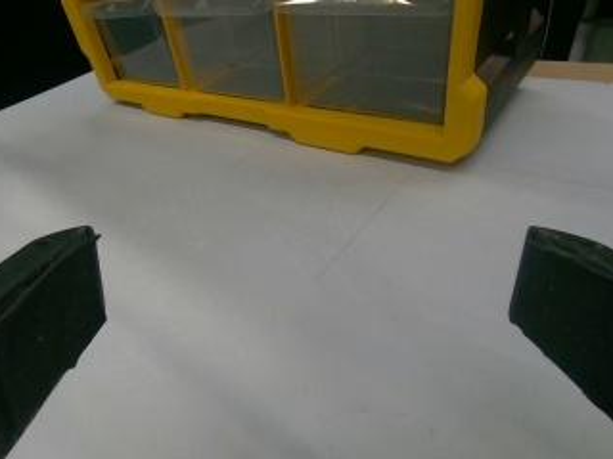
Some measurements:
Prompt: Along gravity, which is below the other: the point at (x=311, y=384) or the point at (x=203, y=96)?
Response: The point at (x=311, y=384)

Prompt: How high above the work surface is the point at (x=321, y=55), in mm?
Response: 64 mm

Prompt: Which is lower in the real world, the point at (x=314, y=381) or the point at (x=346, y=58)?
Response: The point at (x=314, y=381)

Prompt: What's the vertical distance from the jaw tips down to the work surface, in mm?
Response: 76 mm

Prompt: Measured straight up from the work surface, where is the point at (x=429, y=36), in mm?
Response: 79 mm

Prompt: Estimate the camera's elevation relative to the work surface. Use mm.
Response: 151 mm

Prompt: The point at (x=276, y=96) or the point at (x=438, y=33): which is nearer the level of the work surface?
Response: The point at (x=276, y=96)

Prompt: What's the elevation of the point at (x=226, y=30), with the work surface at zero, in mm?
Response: 79 mm

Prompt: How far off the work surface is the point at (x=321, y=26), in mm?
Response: 83 mm

